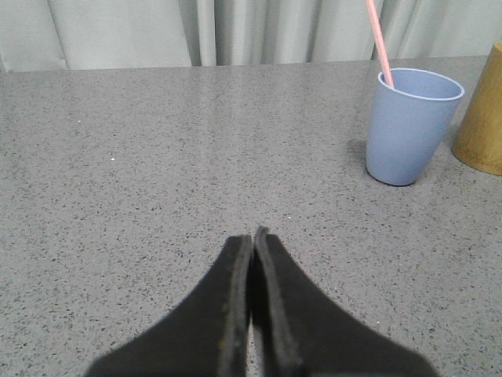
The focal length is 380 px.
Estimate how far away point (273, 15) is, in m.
0.698
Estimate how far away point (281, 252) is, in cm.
10.4
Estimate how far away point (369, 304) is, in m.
0.284
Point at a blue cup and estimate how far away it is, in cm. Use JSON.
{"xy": [412, 113], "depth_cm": 34.8}
